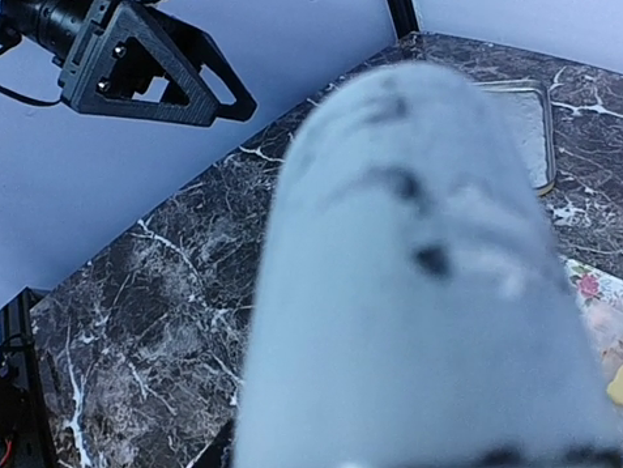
- Not the pixel distance, the real one: how far is point (234, 404) from point (21, 452) in millimeters? Digits only.
= 228
- Camera-to-point (216, 401) range in millimeters? Digits only.
= 318
- What depth would a depth sensor at the camera report for point (229, 328) in millimeters? Digits only.
= 365
- Has point (89, 230) got more than 1300 mm of space between it and the camera? Return a boolean.
= False
- Does point (248, 305) fall at a range of less than 200 mm from the camera? Return a boolean.
= False
- Kindly provide the distance between point (248, 305) and point (216, 401). Answer in millimeters. Digits only.
= 90
- Depth comparison between point (234, 404) and point (71, 167): which is farther?
= point (71, 167)
